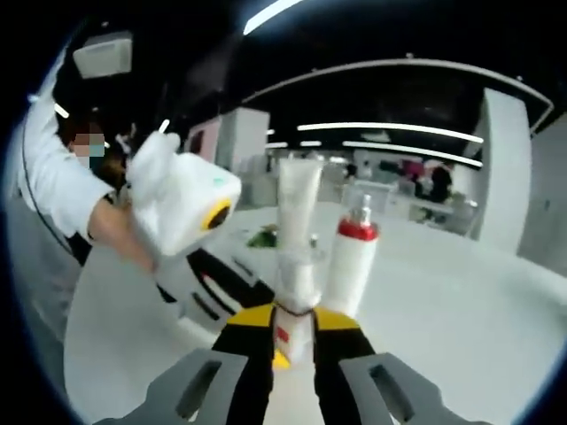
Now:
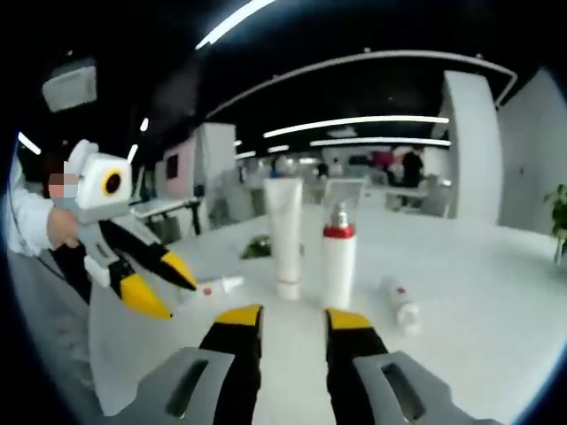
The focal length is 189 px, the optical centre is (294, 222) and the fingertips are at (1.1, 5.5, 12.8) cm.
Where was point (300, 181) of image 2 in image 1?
[319, 169]
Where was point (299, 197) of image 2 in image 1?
[316, 185]
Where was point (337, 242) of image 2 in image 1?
[353, 242]
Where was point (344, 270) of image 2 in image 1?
[356, 274]
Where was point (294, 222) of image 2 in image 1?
[307, 210]
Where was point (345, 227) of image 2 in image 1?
[365, 226]
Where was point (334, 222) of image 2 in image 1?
[353, 218]
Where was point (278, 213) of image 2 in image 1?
[290, 199]
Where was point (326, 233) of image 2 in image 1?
[342, 229]
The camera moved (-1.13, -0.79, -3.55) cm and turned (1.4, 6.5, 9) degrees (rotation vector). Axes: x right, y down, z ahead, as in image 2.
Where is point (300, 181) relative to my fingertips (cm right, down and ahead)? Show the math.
Same point in image 1: (319, 169)
Lens distortion: too large to triangulate
Depth by eye: about 24.9 cm
Right of the camera = (x - centre x) * depth / focal length = (300 - 294) * 24.9 / 189 = 0.8 cm
Down from the camera = (y - centre y) * depth / focal length = (181 - 222) * 24.9 / 189 = -5.4 cm
From the fingertips = (right, down, depth) - fingertips = (0.8, -5.4, 24.9) - (1.1, 5.5, 12.8) = (-0.3, -10.9, 12.1) cm
Between the fingers? no
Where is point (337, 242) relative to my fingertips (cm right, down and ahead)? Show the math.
Same point in image 1: (353, 242)
Lens distortion: small
Corrected for the turn = (353, 242) rotated by (-1.4, -6.5, -9) degrees = (333, 238)
Shift in x = 333 - 337 = -4 px, too small to triangulate
Depth by eye: about 21.7 cm
Right of the camera = (x - centre x) * depth / focal length = (337 - 294) * 21.7 / 189 = 4.9 cm
Down from the camera = (y - centre y) * depth / focal length = (242 - 222) * 21.7 / 189 = 2.3 cm
From the fingertips = (right, down, depth) - fingertips = (4.9, 2.3, 21.7) - (1.1, 5.5, 12.8) = (3.8, -3.2, 8.9) cm
Between the fingers? no
